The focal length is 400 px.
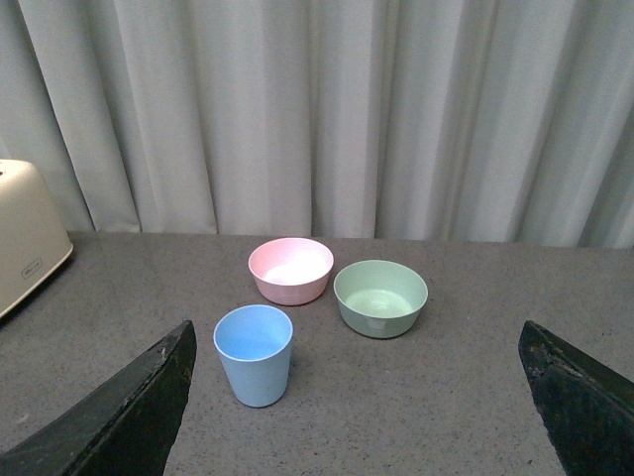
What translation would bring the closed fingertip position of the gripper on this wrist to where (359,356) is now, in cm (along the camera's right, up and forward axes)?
(4.1, -11.0, 36.1)

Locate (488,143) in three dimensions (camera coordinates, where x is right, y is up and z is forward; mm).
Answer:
(282, 164, 645)

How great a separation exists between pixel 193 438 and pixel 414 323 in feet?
0.957

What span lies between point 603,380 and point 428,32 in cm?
59.0

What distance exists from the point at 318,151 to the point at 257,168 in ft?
0.350

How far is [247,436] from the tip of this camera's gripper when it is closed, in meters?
0.326

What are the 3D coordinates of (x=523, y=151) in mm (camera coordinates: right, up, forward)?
(324, 144, 616)

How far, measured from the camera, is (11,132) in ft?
2.010

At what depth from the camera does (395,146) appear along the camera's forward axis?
0.660 m

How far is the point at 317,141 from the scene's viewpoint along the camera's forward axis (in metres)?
0.655

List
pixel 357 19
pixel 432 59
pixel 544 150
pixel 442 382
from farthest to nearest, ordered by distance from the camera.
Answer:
pixel 544 150 → pixel 432 59 → pixel 357 19 → pixel 442 382

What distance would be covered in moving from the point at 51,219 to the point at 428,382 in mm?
568

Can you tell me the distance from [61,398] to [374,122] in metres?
0.535

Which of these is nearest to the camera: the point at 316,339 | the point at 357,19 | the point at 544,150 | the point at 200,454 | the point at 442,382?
the point at 200,454

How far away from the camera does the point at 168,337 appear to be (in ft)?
0.293

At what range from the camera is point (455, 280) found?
598 millimetres

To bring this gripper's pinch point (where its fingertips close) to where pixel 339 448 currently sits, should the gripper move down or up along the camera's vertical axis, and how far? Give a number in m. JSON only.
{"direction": "down", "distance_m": 0.168}

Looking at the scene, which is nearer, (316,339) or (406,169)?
(316,339)

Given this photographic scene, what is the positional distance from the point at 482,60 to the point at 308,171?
1.033 feet

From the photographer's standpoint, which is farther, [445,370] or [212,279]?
[212,279]

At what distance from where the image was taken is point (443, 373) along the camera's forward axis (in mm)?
440

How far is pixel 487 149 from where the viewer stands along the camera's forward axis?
2.132 ft

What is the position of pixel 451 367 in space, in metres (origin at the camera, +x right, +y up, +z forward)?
(0.152, -0.141, 0.447)

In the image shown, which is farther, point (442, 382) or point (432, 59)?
point (432, 59)

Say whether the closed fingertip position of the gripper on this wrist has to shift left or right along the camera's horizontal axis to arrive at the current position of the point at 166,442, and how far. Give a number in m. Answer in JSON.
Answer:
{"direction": "left", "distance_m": 0.040}

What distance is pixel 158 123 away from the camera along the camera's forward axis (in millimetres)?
596

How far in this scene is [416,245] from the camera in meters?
0.693
